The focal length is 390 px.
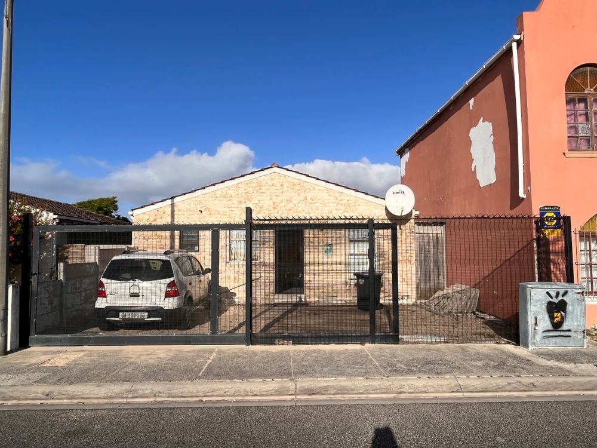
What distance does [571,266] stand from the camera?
7188 millimetres

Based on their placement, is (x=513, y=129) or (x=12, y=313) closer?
(x=12, y=313)

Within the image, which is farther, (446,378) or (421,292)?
(421,292)

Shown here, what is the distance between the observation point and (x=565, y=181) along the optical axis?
28.4ft

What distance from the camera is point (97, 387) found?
508 centimetres

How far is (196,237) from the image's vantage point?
1162cm

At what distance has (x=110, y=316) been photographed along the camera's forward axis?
727 cm

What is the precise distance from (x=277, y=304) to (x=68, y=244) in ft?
16.0

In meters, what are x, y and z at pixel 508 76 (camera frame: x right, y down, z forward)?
(5.09, -3.56, 9.45)

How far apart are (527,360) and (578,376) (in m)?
0.76

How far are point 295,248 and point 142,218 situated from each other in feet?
22.5

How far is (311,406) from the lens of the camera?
15.5 ft

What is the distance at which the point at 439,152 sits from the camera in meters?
13.9

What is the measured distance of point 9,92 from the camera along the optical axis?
21.4ft

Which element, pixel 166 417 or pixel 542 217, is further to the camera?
pixel 542 217

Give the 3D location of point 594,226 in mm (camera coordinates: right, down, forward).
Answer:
(6626, 47, 8758)

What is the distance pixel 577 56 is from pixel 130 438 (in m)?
11.2

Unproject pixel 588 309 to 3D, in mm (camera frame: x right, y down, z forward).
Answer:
(6330, 1871, 8539)

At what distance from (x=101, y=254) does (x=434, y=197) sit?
1118cm

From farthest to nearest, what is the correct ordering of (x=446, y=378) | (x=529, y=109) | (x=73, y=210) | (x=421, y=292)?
(x=73, y=210), (x=421, y=292), (x=529, y=109), (x=446, y=378)

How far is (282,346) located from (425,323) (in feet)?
11.6

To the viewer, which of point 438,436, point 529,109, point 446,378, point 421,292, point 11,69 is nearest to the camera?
point 438,436

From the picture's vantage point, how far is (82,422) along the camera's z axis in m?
4.30
